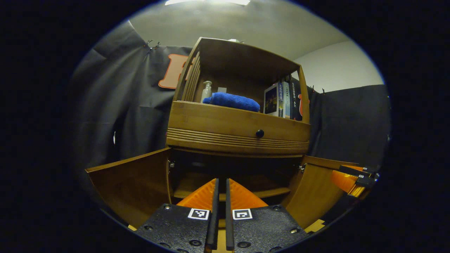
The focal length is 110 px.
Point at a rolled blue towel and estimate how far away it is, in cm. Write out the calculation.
Location: (232, 101)
Endpoints: (209, 97), (259, 105)
Size in the image = sqrt((259 - 209)**2 + (105 - 97)**2) = 51 px
Actual size ~ 16.8 cm
Depth = focal length * actual size / size in the image = 110 * 16.8 / 51 = 36.2 cm
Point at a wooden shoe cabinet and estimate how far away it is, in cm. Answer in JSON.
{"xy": [238, 122], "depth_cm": 32.2}
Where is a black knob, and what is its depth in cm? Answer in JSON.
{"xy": [259, 133], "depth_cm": 31.8}
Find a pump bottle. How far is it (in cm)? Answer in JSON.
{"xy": [206, 91], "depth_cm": 53.4}
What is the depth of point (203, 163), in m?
0.64
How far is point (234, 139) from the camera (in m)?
0.32
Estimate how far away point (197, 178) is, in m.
0.50
